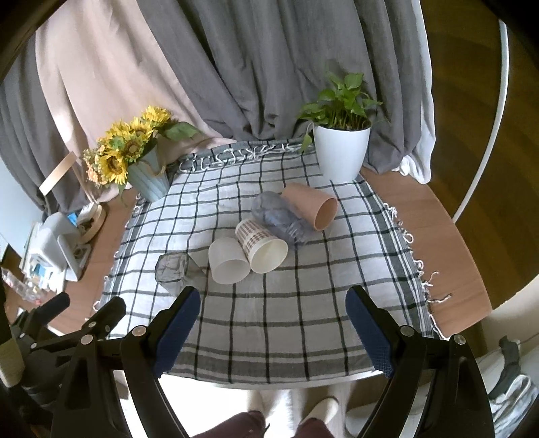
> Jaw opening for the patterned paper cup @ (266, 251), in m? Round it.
about 0.06 m
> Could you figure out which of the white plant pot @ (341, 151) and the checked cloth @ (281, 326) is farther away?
the white plant pot
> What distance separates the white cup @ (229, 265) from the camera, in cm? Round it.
about 33 cm
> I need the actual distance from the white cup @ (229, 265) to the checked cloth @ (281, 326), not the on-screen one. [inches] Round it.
about 5 in
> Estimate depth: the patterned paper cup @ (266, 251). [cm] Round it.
about 34 cm
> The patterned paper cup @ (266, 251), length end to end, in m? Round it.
about 0.10 m
